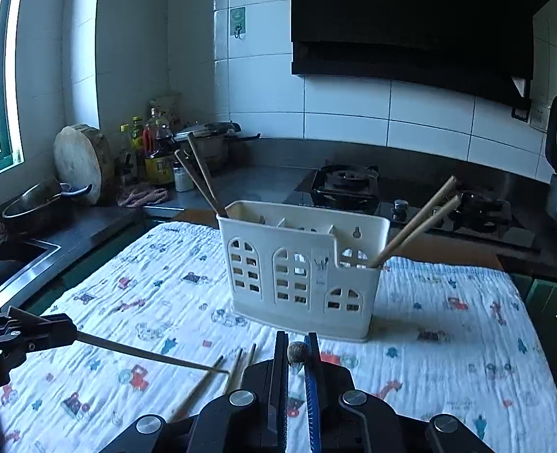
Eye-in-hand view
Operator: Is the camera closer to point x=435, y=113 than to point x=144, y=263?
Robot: no
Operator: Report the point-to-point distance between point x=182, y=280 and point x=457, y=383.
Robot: 44.0 cm
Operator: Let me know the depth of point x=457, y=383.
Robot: 26.4 cm
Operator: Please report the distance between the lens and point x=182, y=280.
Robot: 48.1 cm
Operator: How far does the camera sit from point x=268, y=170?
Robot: 117.1 cm
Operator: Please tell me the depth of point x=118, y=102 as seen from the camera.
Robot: 99.9 cm
